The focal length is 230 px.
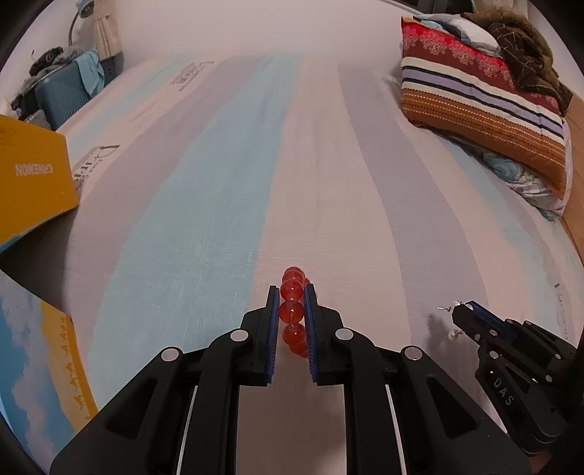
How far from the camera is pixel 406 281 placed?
0.698ft

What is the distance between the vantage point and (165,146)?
12.75 inches

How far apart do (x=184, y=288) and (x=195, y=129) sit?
12.59 inches

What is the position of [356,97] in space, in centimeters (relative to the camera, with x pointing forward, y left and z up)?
(55.1, -19.4, 42.5)

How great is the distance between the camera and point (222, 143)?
0.335 meters

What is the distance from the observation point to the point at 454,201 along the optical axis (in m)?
0.324

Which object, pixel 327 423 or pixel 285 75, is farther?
pixel 285 75

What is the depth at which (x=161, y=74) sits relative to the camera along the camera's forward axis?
57.6 centimetres

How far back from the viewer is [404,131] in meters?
0.479

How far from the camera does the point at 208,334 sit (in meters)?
0.164

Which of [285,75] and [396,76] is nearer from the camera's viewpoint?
[285,75]

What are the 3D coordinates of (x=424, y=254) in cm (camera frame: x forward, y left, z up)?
(23.8, -16.3, -1.8)

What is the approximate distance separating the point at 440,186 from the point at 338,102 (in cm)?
34.8

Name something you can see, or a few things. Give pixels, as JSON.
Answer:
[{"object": "red bead bracelet", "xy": [292, 311]}, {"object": "yellow box", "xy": [33, 179]}, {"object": "blue suitcase", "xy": [62, 95]}]

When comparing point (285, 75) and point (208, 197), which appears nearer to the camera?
point (208, 197)

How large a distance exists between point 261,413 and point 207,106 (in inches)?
22.32

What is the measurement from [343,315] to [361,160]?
0.268 metres

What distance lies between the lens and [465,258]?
0.243 meters
